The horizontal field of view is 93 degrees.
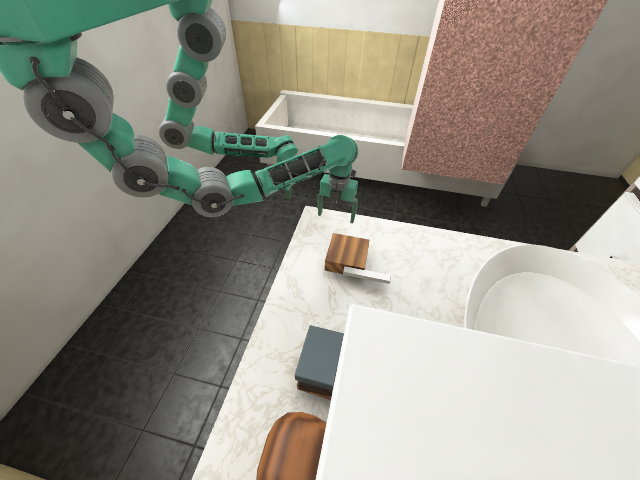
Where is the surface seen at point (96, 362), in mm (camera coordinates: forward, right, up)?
(1730, -1282, -703)

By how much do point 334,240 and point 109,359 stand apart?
5.176 ft

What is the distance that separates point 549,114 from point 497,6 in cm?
178.5

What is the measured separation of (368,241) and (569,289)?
0.670m

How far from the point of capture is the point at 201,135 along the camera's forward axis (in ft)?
3.429

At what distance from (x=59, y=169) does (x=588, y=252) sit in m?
2.794

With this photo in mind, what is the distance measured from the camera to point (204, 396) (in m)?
1.619

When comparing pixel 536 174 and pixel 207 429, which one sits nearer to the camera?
pixel 207 429

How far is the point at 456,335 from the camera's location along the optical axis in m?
0.116

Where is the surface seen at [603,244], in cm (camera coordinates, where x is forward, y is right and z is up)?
(147.9, 139.1, -2.2)

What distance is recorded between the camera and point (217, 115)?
9.679 feet

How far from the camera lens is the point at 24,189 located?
1438 millimetres

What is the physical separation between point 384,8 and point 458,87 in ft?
4.206

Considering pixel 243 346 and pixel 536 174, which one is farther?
pixel 536 174

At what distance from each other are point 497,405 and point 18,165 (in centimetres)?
198.9

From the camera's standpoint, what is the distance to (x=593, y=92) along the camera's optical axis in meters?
2.624

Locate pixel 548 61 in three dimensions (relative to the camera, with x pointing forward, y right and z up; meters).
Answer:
(1.648, 1.249, 0.975)

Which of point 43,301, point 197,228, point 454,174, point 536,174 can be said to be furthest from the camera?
point 536,174

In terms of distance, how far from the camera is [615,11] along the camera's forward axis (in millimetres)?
2244

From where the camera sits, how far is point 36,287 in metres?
1.575

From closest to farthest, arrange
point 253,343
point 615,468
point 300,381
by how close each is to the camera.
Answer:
point 615,468 < point 300,381 < point 253,343

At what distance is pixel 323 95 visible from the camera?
10.129 ft

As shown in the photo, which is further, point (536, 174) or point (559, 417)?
point (536, 174)
